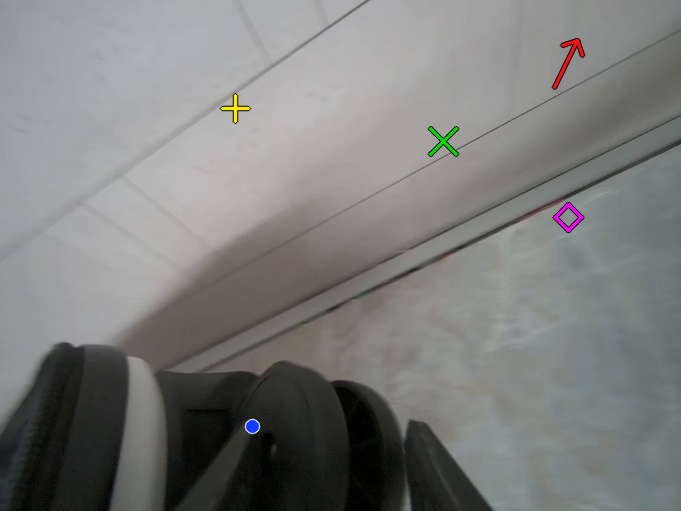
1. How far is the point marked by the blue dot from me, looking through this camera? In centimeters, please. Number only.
8
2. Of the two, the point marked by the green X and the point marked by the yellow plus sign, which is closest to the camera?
point marked by the yellow plus sign
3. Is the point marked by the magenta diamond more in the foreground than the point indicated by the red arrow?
no
